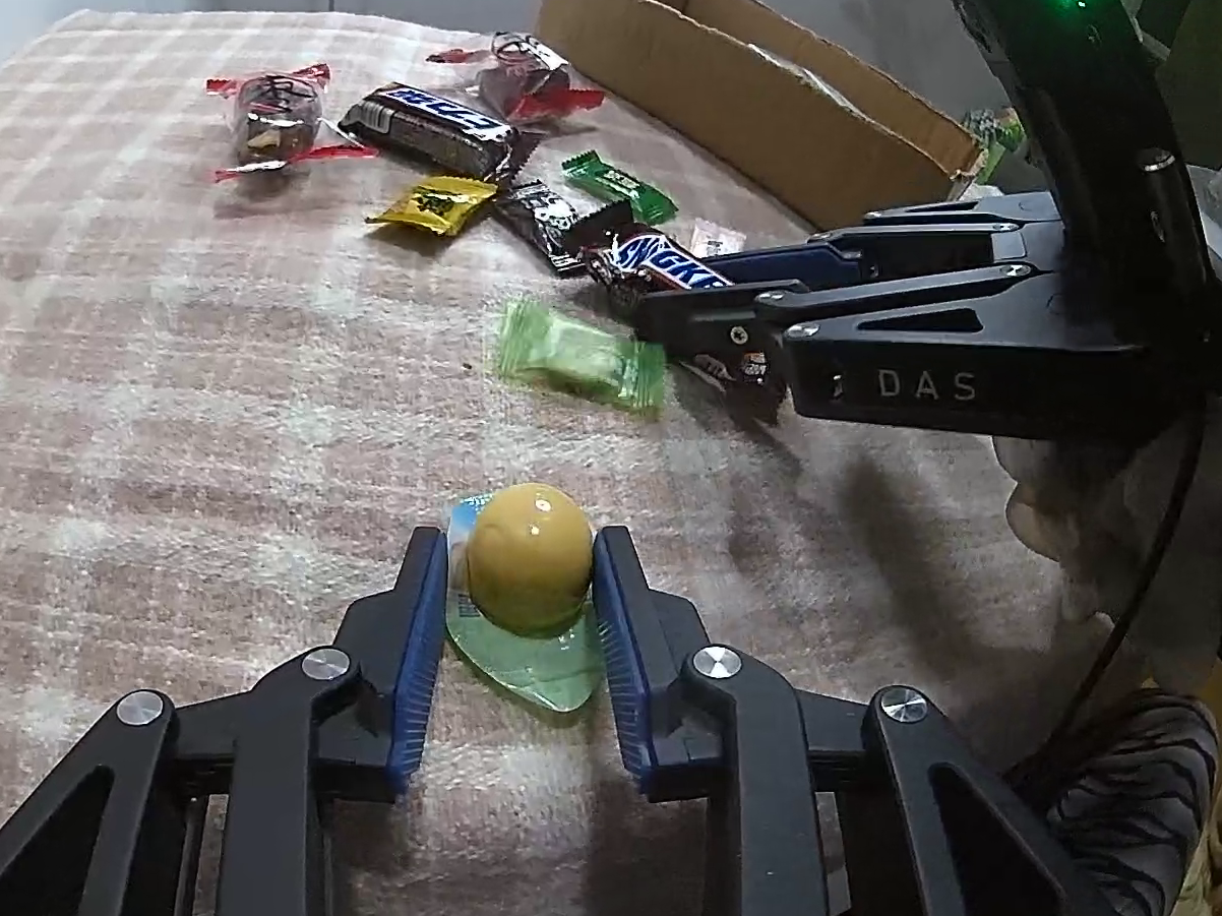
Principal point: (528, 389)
1. With axes x right, y down, z forward, give the vector in cm that goes from the camera to the yellow ball candy.
(0.1, 3.0, 10.8)
2. Camera-frame coordinates of the yellow packet (x right, y down, z forward), in cm?
(-2.7, -5.8, 19.8)
